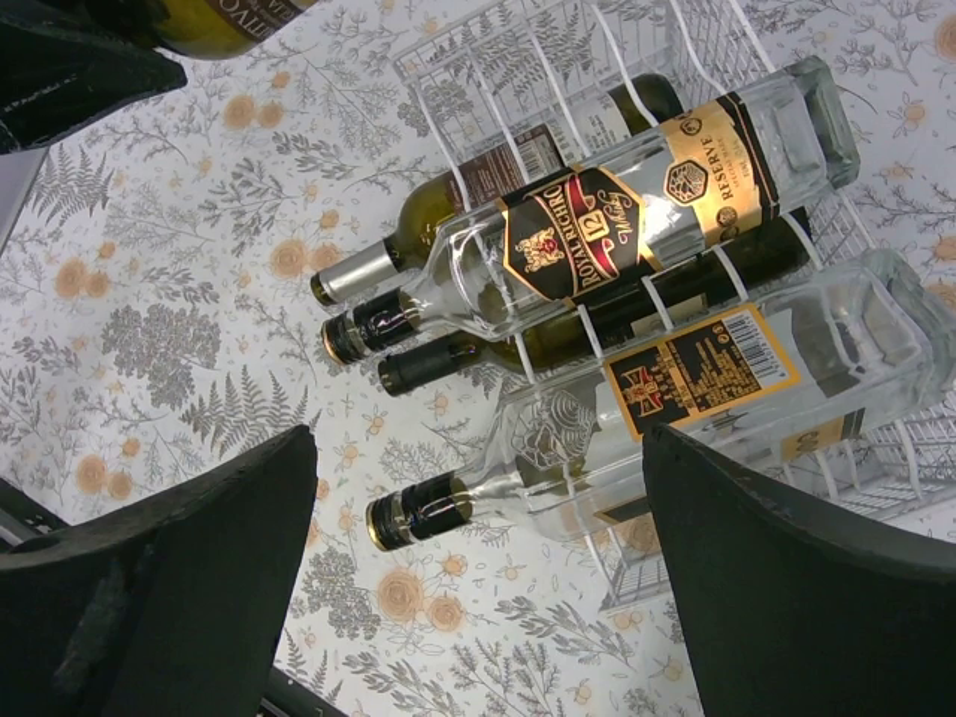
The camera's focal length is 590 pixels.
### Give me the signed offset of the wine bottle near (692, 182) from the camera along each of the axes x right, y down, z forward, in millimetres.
(97, -84, 270)

